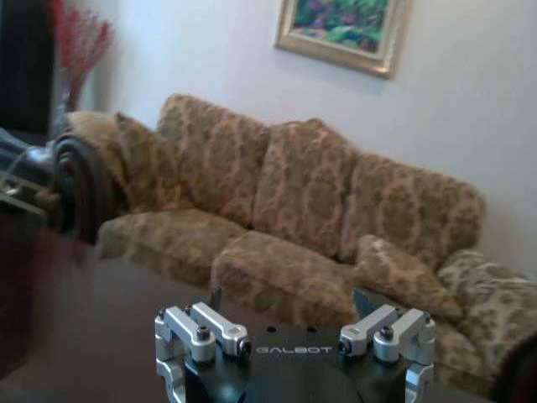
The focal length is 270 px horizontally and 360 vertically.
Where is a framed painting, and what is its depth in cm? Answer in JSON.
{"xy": [355, 34], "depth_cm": 190.0}
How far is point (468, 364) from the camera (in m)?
1.00
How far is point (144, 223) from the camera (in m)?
1.24
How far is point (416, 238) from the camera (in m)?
1.58
